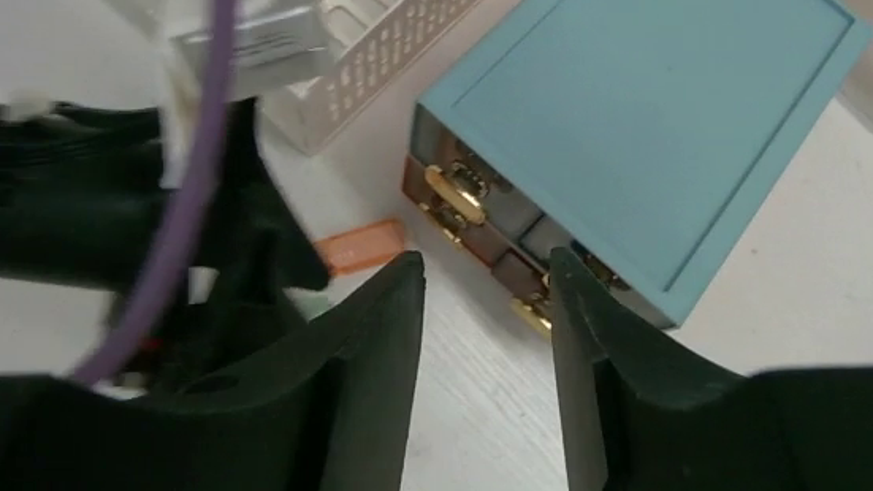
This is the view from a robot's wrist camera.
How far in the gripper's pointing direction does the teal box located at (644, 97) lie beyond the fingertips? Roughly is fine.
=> 6 in.
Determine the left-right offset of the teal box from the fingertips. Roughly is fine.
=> Right by 3 in.
